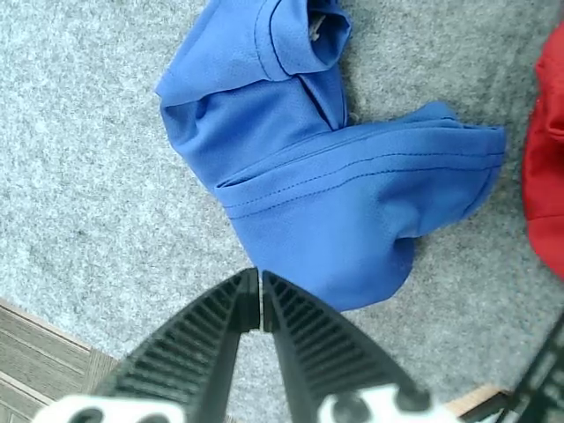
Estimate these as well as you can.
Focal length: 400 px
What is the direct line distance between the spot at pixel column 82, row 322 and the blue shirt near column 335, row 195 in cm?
21.7
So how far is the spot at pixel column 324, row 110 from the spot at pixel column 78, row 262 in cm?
20.5
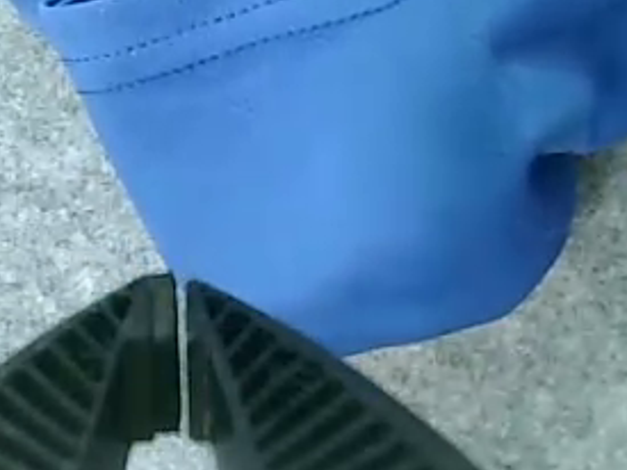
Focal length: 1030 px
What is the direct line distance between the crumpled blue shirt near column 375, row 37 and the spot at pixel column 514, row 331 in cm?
8.4
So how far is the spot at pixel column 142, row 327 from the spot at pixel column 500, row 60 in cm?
7.5
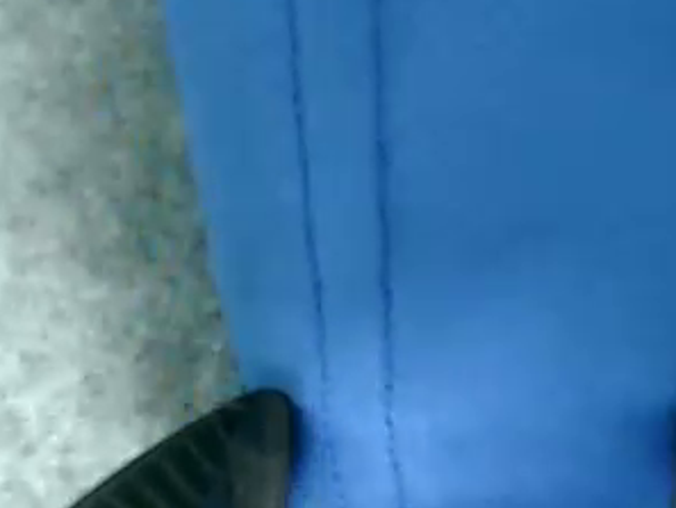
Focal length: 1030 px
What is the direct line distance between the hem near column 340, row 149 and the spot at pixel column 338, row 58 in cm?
0.9
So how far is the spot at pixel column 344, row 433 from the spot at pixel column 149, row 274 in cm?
2.7
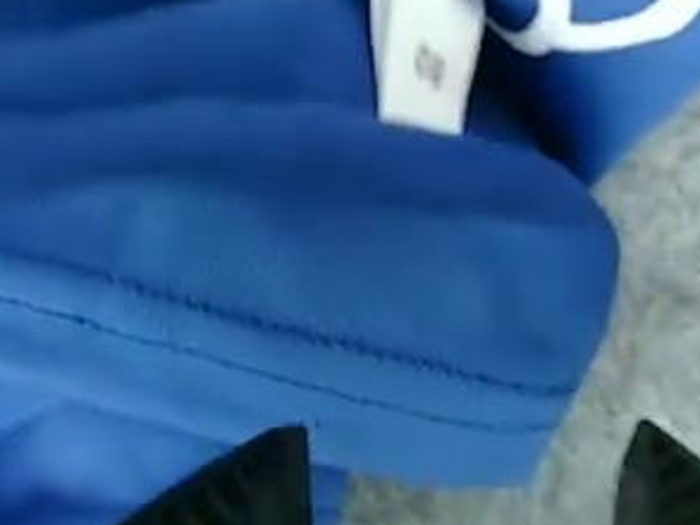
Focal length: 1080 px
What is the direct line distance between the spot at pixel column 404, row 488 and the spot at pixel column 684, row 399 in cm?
4.3
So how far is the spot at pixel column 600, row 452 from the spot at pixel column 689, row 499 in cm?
4.7
